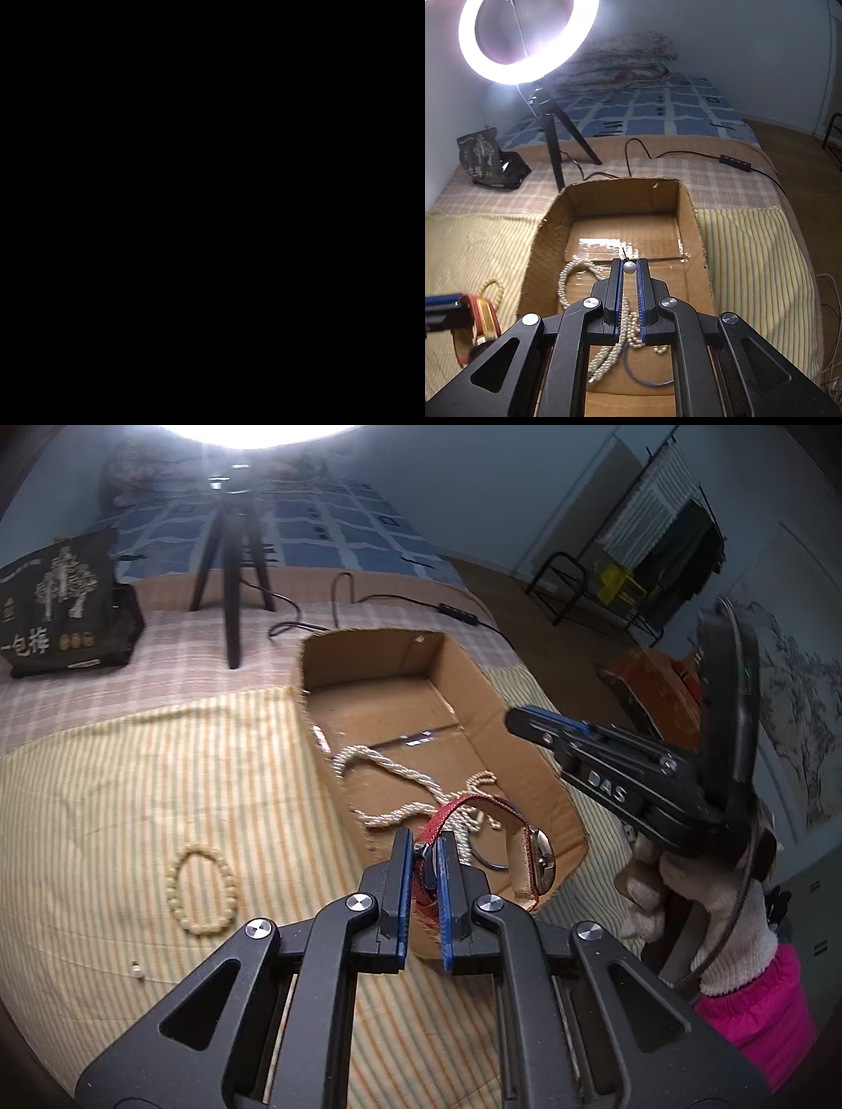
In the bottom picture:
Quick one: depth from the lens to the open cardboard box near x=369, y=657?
Approx. 30.4 centimeters
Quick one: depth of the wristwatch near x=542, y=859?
Approx. 12.9 centimeters
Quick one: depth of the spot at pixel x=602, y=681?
Approx. 150.7 centimeters
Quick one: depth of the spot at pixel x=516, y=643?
Approx. 129.8 centimeters
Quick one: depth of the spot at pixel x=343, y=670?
Approx. 29.7 centimeters
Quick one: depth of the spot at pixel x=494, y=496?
Approx. 131.4 centimeters
